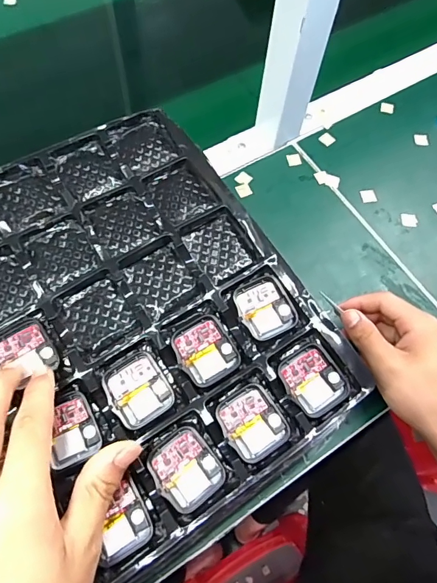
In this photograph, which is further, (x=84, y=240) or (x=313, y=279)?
(x=313, y=279)

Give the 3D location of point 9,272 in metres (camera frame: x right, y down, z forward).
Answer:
(-0.150, -0.014, 0.298)

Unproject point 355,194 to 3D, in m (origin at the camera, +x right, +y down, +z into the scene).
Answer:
(0.159, -0.113, 0.482)

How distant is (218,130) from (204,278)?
13.86 inches

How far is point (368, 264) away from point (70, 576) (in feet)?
1.24

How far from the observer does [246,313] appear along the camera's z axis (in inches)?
11.49

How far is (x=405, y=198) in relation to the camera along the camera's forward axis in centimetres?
48.1

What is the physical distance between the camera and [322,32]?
38.4cm

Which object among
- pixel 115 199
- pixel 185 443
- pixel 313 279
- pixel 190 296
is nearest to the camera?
pixel 185 443

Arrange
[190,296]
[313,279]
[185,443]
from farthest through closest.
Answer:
[313,279] → [190,296] → [185,443]

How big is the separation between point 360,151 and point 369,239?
0.12 meters

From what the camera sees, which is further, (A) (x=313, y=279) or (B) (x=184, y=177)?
(A) (x=313, y=279)

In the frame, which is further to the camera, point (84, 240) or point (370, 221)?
point (370, 221)

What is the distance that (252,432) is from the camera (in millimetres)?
266

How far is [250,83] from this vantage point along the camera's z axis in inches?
20.80

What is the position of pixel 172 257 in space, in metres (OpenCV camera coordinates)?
(-0.034, -0.025, 0.305)

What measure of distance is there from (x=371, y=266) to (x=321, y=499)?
0.35 meters

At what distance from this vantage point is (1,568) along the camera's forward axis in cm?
18.1

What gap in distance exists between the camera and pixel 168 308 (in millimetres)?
290

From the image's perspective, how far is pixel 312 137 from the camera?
508mm

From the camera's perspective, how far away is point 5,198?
0.32 m

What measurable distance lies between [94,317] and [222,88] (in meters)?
0.40

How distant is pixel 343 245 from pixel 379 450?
0.29 meters
